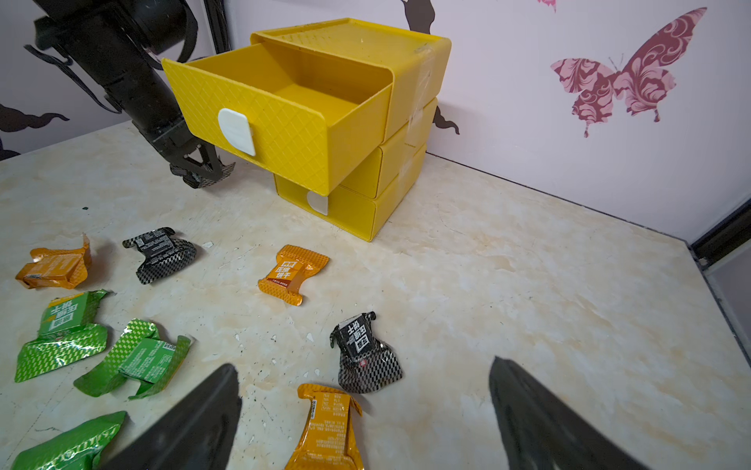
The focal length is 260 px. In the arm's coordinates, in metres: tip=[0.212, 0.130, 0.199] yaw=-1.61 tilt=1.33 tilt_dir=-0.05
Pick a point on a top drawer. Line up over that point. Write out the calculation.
Top drawer: pixel (342, 95)
Where the gripper would land: below the picture
Error right in the picture: about -0.036 m
Error up in the picture: about 0.342 m
Picture right, in the arm's axes = (cos(yaw), sin(yaw)) = (cos(-1.61), sin(-1.61)) = (-0.039, -0.999)
Picture up, in the arm's axes = (-sin(yaw), cos(yaw)) = (0.999, -0.039)
Move = error right * picture right + error up * picture up = -0.036 * (-0.039, -0.999) + 0.342 * (0.999, -0.039) = (0.343, 0.023) m
Target = tip + move = (0.212, 0.130) + (0.343, 0.023) = (0.555, 0.153) m
Length of the move = sqrt(0.343^2 + 0.023^2) = 0.344 m
Already lined up (within 0.02 m)? 0.344 >= 0.02, so no
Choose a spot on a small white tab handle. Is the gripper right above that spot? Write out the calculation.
Small white tab handle: pixel (233, 121)
Where the gripper would land: below the picture
Error right in the picture: about -0.115 m
Error up in the picture: about 0.180 m
Picture right, in the arm's axes = (cos(yaw), sin(yaw)) = (cos(-1.61), sin(-1.61)) = (-0.039, -0.999)
Picture up, in the arm's axes = (-sin(yaw), cos(yaw)) = (0.999, -0.039)
Move = error right * picture right + error up * picture up = -0.115 * (-0.039, -0.999) + 0.180 * (0.999, -0.039) = (0.184, 0.108) m
Target = tip + move = (0.212, 0.130) + (0.184, 0.108) = (0.396, 0.238) m
Length of the move = sqrt(0.184^2 + 0.108^2) = 0.213 m
Lined up (within 0.02 m)? 0.213 >= 0.02, so no
